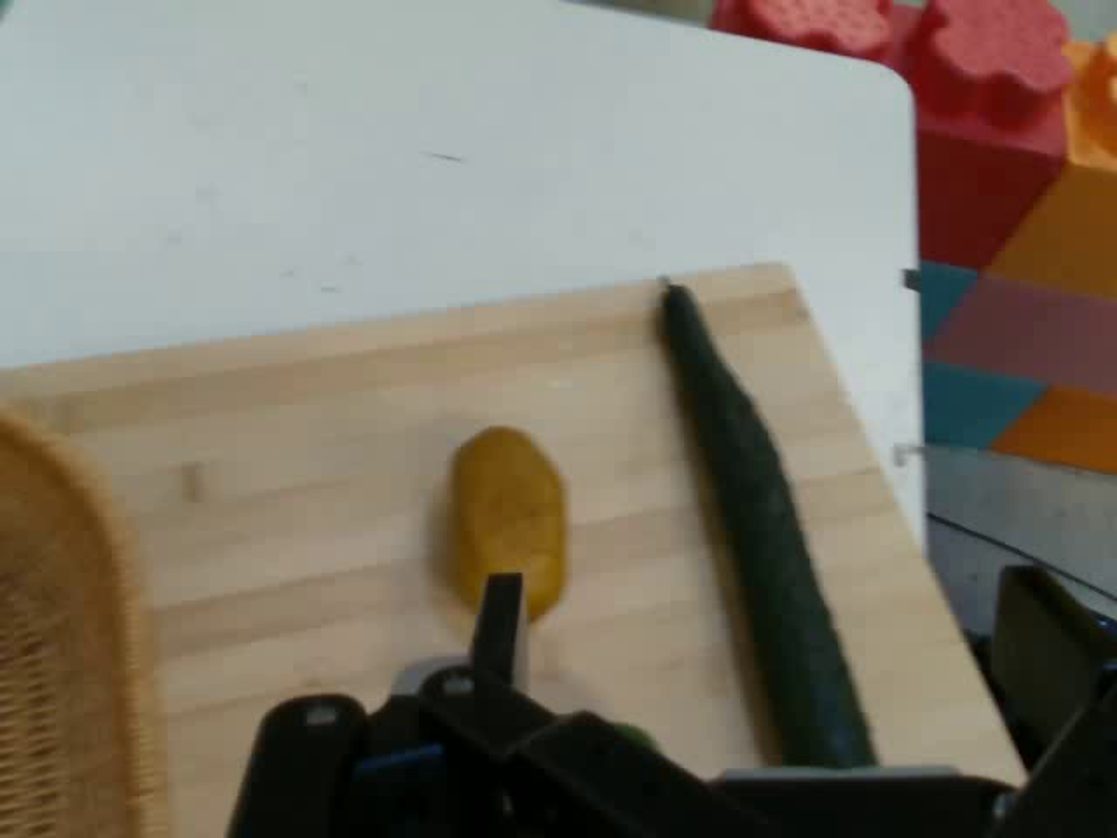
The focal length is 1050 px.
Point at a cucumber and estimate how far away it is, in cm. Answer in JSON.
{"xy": [760, 522], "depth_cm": 48.7}
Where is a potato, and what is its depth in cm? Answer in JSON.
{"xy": [510, 519], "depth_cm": 44.9}
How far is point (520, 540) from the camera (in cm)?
44.5
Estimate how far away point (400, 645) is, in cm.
47.4
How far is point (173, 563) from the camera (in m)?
0.480
